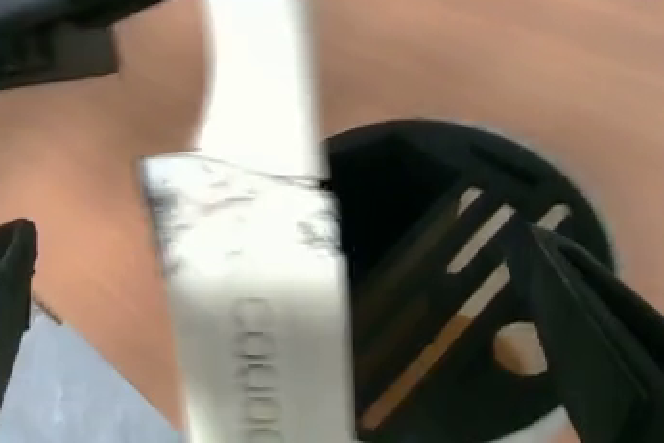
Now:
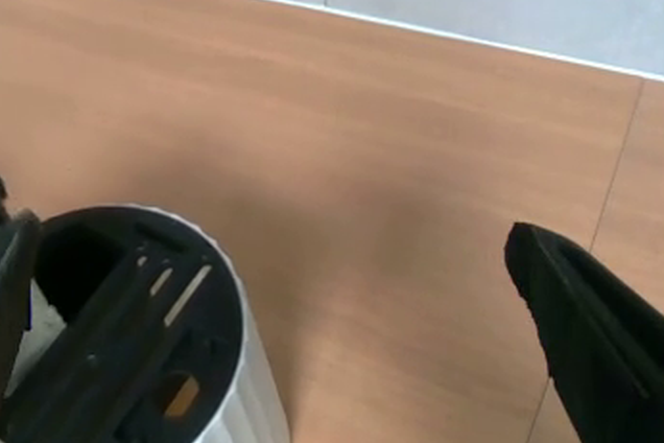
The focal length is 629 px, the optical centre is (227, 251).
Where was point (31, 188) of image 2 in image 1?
hidden
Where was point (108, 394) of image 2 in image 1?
[428, 330]
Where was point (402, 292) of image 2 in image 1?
out of view
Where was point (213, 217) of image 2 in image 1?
hidden
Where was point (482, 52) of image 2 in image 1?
out of view
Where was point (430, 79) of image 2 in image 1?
out of view
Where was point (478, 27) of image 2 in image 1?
out of view
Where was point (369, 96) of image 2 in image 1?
[653, 46]
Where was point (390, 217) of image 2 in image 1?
out of view
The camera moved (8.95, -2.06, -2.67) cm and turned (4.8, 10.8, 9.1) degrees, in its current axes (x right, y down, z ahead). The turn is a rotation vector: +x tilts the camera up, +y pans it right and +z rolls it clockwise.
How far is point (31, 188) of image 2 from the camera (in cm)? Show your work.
In image 1: hidden, so can't triangulate
Depth ≈ 65.0 cm
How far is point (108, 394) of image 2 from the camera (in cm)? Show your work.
In image 1: (428, 330)
Lens distortion: small
With the camera's turn undone = (428, 330) rotated by (-4.8, -10.8, -9.1) degrees = (319, 357)
Disparity in x = 319 - 108 = 211 px
Pixels from centre = 319 - 227 = 92 px
Depth = (focal length · move right - pixels from centre · move ahead) / disparity = (629 · 8.95 - 92 · (-2.67)) / 211 = (5629.55 - (-245.64)) / 211 = 5875.19 / 211 = 27.8 cm
